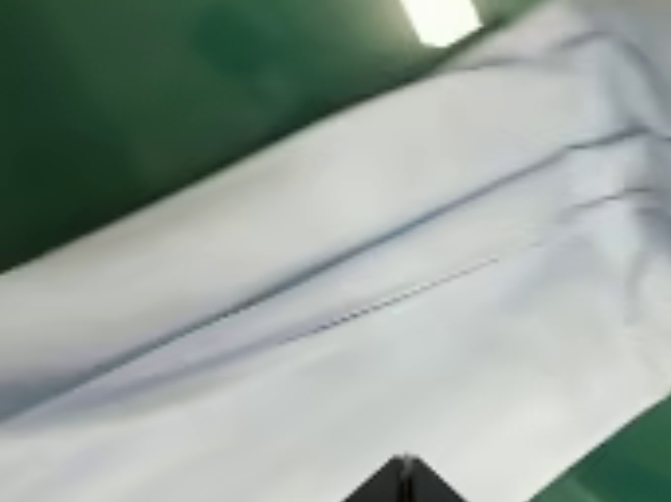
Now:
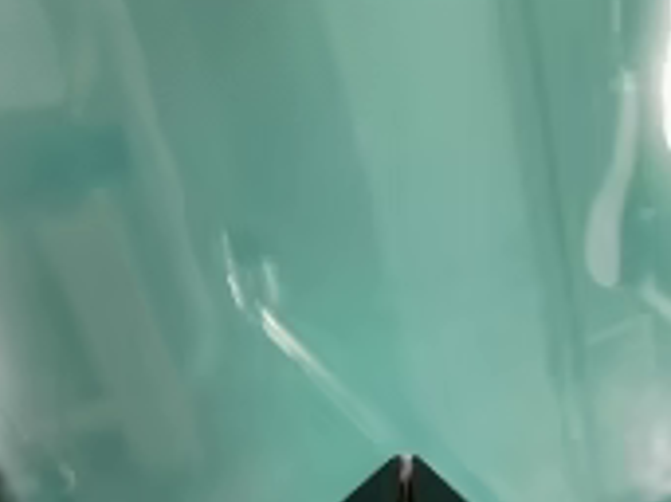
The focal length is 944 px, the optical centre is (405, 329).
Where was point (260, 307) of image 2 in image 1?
out of view
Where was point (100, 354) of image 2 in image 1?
out of view
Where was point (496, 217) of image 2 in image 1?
out of view
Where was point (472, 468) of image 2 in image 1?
out of view
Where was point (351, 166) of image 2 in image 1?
out of view
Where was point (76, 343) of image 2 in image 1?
out of view
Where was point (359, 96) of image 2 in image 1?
out of view
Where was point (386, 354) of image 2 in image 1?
out of view
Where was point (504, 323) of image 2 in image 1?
out of view
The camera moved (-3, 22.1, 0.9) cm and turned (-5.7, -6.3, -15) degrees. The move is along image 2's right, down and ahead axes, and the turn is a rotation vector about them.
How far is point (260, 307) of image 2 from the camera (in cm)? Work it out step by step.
Match in image 1: out of view, so can't triangulate
Depth by eye ~ 35.8 cm
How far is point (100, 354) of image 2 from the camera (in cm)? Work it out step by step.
Match in image 1: out of view, so can't triangulate
Depth by eye ~ 33.8 cm
